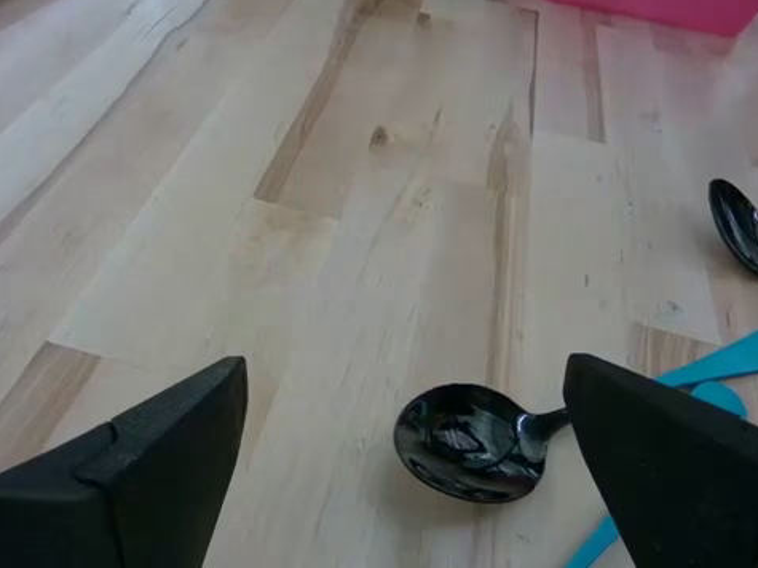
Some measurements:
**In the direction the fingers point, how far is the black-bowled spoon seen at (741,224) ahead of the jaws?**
around 14.5 cm

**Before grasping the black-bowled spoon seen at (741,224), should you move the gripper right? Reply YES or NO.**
YES

